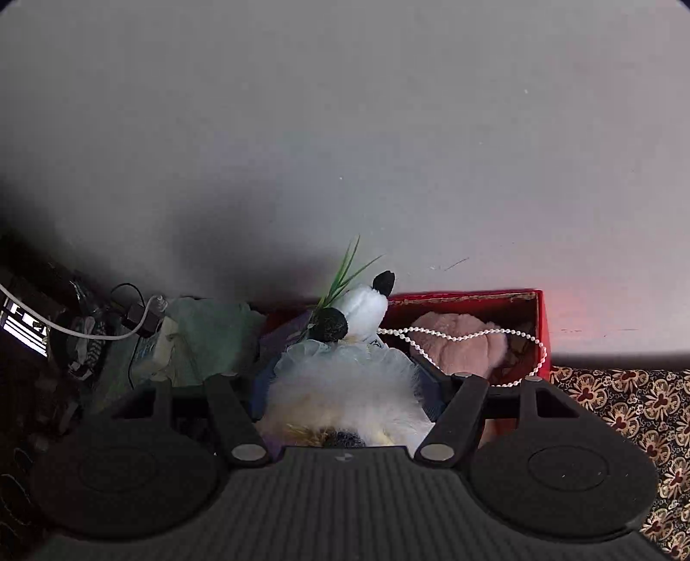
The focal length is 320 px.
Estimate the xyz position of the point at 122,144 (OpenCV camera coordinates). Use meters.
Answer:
(-0.214, -0.130, 0.234)

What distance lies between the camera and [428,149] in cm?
16.0

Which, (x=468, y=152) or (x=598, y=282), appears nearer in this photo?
(x=468, y=152)

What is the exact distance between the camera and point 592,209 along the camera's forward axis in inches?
5.46

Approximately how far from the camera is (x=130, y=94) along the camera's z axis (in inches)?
7.19

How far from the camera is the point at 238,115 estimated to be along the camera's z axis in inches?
7.25

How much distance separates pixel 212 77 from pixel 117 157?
0.565ft

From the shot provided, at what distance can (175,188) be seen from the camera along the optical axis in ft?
0.867

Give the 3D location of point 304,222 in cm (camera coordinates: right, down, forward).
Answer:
(-3.2, -4.4, 24.6)

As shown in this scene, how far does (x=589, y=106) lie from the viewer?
0.099 meters

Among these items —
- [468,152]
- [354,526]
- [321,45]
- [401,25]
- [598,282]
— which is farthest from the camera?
[598,282]

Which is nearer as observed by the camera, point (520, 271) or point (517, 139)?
point (517, 139)

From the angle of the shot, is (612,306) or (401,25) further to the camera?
(612,306)

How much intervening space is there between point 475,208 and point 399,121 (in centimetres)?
6.9

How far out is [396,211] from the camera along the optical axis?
0.676ft

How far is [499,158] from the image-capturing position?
0.478 ft

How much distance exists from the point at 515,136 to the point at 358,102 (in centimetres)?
8.3

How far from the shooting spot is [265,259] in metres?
0.307

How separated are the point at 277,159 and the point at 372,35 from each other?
0.110m

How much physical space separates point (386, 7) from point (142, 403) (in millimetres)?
172

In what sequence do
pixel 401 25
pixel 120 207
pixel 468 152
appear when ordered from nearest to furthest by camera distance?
pixel 401 25
pixel 468 152
pixel 120 207

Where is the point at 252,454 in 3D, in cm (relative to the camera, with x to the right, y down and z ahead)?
(-1.8, 3.4, 5.5)

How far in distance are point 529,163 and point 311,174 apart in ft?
0.445
